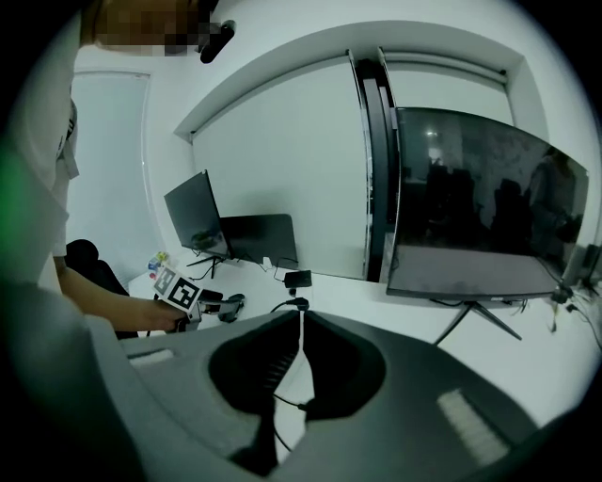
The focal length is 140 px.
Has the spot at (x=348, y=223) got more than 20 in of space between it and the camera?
Yes.
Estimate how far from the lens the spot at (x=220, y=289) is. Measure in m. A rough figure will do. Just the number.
0.53
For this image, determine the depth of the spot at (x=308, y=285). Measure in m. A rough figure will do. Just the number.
0.45
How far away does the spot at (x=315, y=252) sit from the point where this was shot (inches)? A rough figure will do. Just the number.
30
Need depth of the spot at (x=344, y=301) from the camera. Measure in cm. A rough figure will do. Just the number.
42
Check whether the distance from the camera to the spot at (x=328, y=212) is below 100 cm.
Yes.
